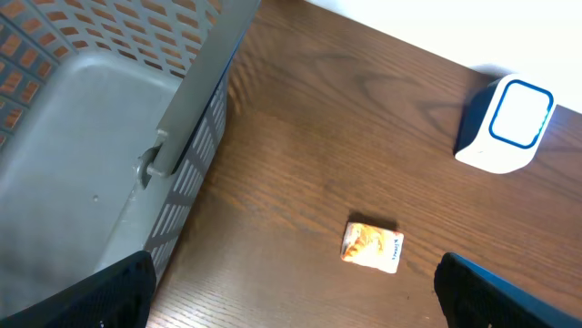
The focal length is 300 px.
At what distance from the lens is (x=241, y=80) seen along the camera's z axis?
45.2cm

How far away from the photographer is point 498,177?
467 millimetres

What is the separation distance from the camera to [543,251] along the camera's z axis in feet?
1.48

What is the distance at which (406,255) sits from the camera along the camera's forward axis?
1.400 feet

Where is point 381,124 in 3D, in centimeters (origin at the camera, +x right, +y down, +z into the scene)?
(13.8, -6.3, 46.4)

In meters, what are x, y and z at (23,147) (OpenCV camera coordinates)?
(-0.346, -0.022, 0.373)

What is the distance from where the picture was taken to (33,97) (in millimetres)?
371

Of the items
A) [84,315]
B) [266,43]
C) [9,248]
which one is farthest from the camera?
[266,43]

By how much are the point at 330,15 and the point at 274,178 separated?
29.0cm

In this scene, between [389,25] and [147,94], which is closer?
[147,94]

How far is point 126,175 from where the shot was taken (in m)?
0.38

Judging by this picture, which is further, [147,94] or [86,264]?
[147,94]

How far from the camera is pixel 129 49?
374 mm

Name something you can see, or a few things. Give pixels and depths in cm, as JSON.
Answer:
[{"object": "basket", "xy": [82, 137], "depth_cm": 38.7}, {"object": "orange sachet", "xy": [372, 248], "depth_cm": 38.8}]

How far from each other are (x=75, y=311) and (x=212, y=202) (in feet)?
1.16

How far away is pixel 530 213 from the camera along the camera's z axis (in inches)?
18.14

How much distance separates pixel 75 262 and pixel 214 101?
11.06 inches

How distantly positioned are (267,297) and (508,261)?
36.4 cm
